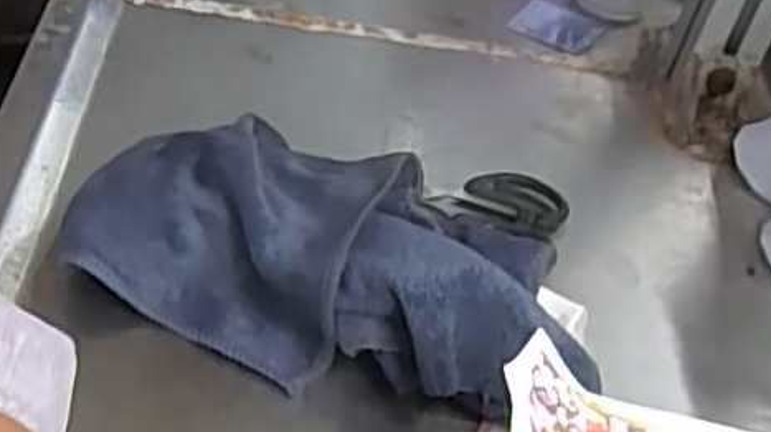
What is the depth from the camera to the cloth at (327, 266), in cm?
46.7
